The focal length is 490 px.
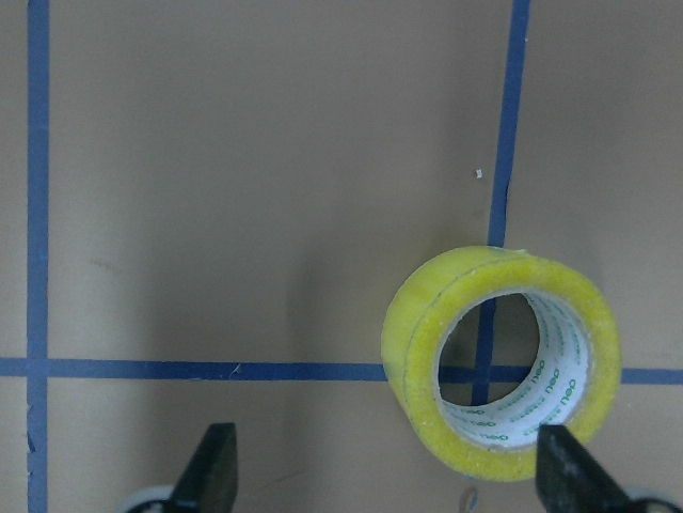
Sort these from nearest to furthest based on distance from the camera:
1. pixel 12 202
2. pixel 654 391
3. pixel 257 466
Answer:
pixel 12 202 → pixel 257 466 → pixel 654 391

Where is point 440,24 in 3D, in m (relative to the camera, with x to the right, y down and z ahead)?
(0.050, -0.123, 0.259)

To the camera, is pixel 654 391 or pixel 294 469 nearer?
pixel 294 469

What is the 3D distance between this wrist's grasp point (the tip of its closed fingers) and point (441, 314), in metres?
0.081

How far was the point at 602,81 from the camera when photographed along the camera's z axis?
275mm

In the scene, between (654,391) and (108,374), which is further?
(654,391)

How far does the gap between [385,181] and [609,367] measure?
5.73 inches

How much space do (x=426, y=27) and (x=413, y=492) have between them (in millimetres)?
260

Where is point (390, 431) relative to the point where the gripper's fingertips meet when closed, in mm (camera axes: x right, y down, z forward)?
(14, 41, 123)

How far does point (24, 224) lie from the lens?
244 mm

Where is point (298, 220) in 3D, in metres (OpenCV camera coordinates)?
(-0.024, -0.020, 0.262)

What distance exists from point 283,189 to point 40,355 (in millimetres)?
150

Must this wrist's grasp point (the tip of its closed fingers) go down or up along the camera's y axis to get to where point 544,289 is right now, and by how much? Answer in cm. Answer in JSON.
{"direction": "up", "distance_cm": 4.3}

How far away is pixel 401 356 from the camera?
23.4cm

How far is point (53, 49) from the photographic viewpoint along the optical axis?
237mm

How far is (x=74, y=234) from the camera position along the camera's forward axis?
24.8 cm

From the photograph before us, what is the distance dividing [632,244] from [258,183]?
0.218 metres

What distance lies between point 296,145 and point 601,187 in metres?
0.175

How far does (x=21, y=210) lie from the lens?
0.798 ft

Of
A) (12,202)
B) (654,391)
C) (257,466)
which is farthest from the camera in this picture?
(654,391)

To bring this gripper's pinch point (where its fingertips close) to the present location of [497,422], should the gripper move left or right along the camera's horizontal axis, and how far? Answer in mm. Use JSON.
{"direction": "right", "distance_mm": 70}

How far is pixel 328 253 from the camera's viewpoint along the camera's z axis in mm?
266

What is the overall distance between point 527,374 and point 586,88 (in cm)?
16.6

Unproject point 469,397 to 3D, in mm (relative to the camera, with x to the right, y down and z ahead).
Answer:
(73, 81, 288)

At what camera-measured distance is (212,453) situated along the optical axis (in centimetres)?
12.6

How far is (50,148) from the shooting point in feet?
0.793
